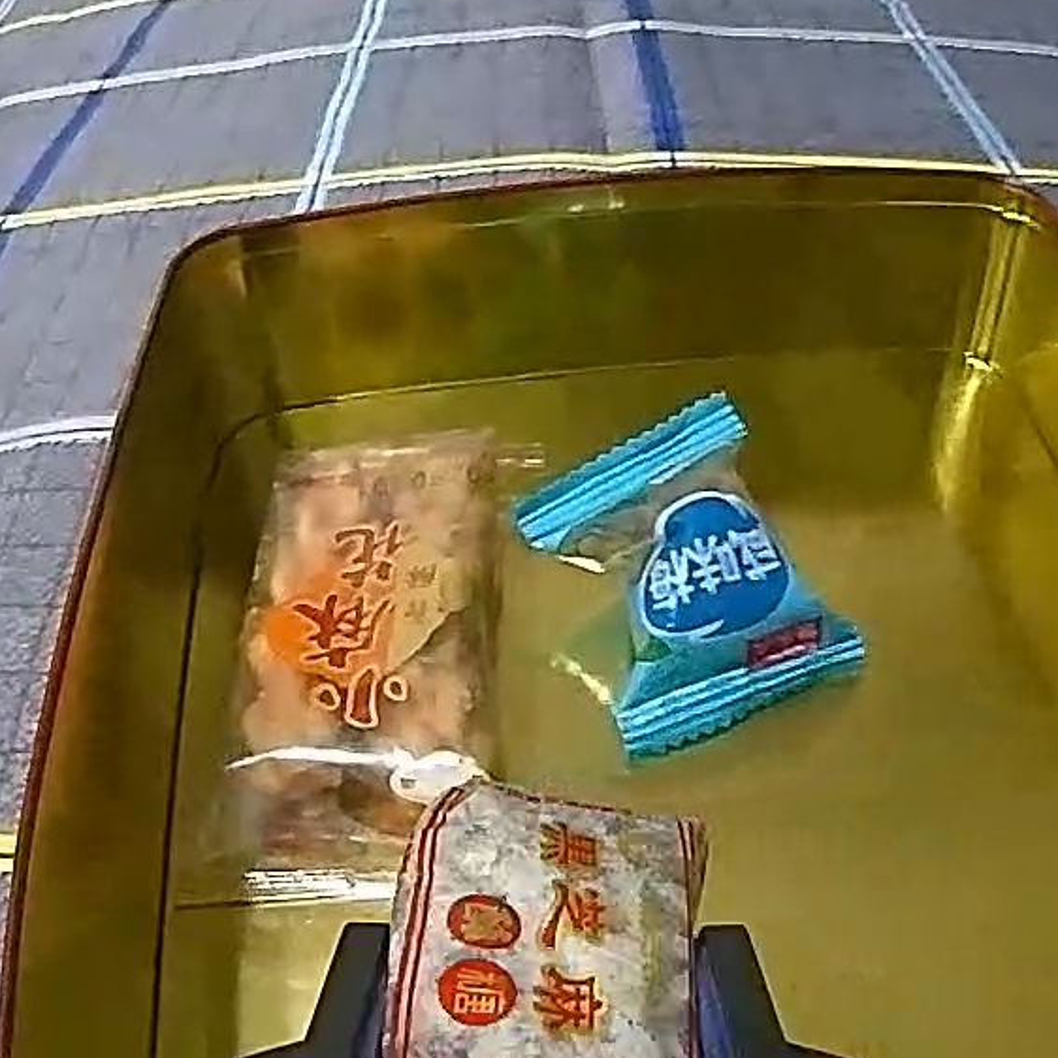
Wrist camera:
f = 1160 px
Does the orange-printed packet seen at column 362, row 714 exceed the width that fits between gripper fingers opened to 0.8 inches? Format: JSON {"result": true}
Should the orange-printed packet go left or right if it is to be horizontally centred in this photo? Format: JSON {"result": "right"}
